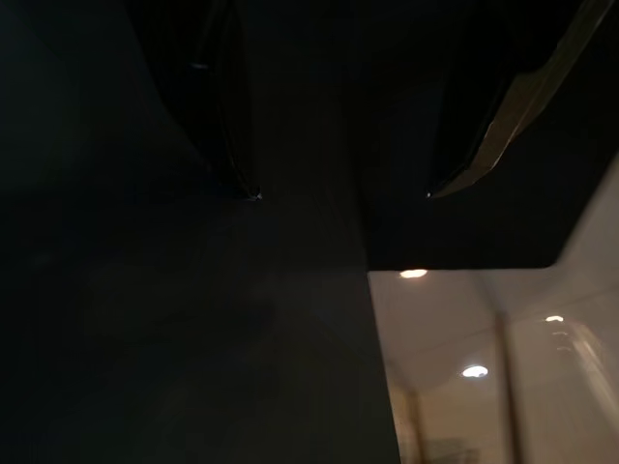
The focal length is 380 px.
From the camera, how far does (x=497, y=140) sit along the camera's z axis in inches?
3.09

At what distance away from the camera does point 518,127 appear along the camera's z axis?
7.5 cm

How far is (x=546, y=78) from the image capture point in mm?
66

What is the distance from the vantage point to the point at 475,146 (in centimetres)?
8.1

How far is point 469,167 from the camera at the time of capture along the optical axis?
0.284 feet
